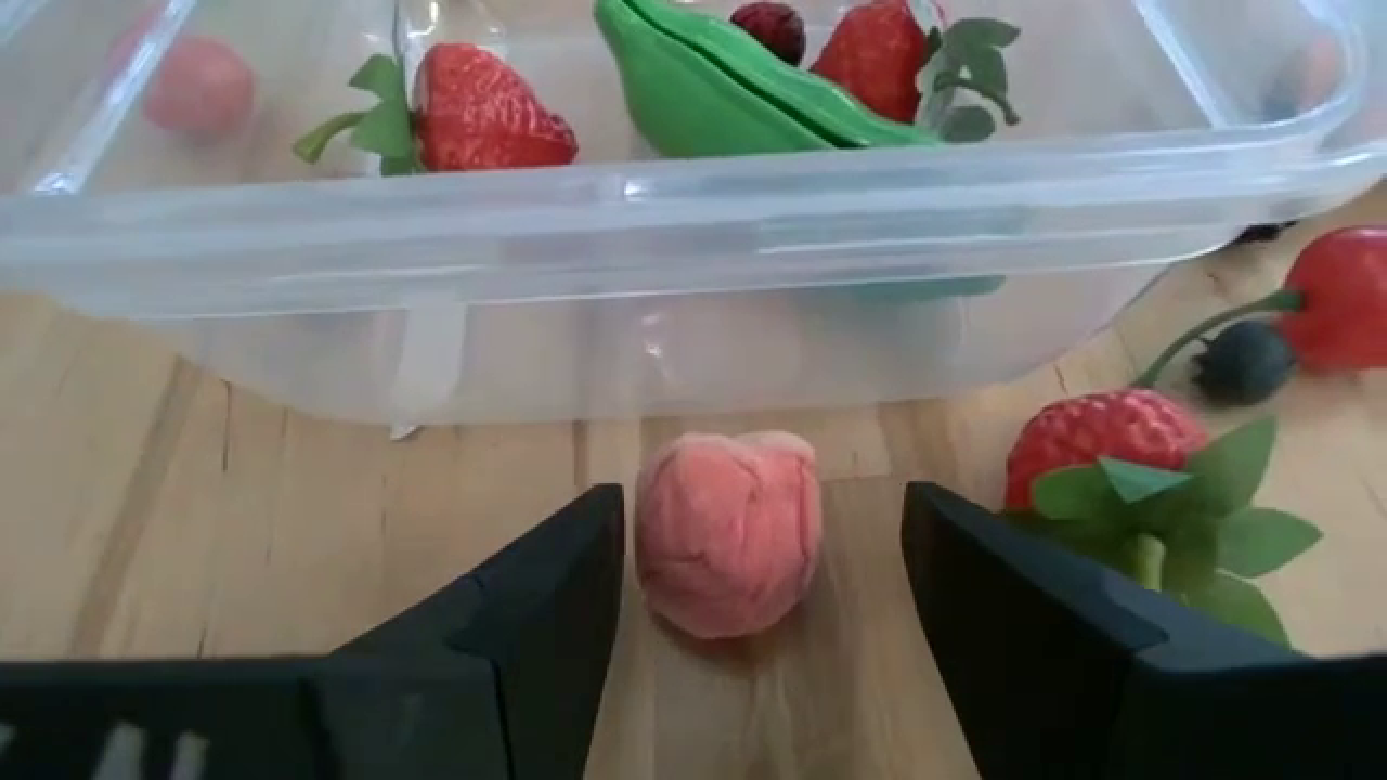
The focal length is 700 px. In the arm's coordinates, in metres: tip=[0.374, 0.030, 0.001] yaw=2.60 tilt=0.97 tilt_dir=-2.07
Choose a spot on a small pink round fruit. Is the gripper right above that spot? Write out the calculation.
Small pink round fruit: at (727, 534)
Going straight down, the gripper lands at: (773, 510)
Offset right in the picture ≈ -0.007 m
Offset up in the picture ≈ -0.009 m
Picture right, in the arm's axes = (cos(yaw), sin(yaw)) = (cos(2.60), sin(2.60)) = (-0.857, 0.516)
Picture up, in the arm's axes = (-sin(yaw), cos(yaw)) = (-0.516, -0.857)
Move = offset right * picture right + offset up * picture up = -0.007 * (-0.857, 0.516) + (-0.009) * (-0.516, -0.857) = (0.011, 0.004) m
New position = tip + move = (0.374, 0.030) + (0.011, 0.004) = (0.385, 0.034) m
Length of the move = sqrt(0.011^2 + 0.004^2) = 0.012 m
Lined up (within 0.02 m)? 0.012 < 0.02, so yes
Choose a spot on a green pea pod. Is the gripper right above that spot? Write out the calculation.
Green pea pod: at (748, 94)
Going straight down, the gripper lands at: (773, 510)
Offset right in the picture ≈ -0.001 m
Offset up in the picture ≈ 0.072 m
Picture right, in the arm's axes = (cos(yaw), sin(yaw)) = (cos(2.60), sin(2.60)) = (-0.857, 0.516)
Picture up, in the arm's axes = (-sin(yaw), cos(yaw)) = (-0.516, -0.857)
Move = offset right * picture right + offset up * picture up = -0.001 * (-0.857, 0.516) + 0.072 * (-0.516, -0.857) = (-0.036, -0.062) m
New position = tip + move = (0.374, 0.030) + (-0.036, -0.062) = (0.338, -0.032) m
Length of the move = sqrt((-0.036)^2 + (-0.062)^2) = 0.072 m
Lined up (within 0.02 m)? 0.072 >= 0.02, so no
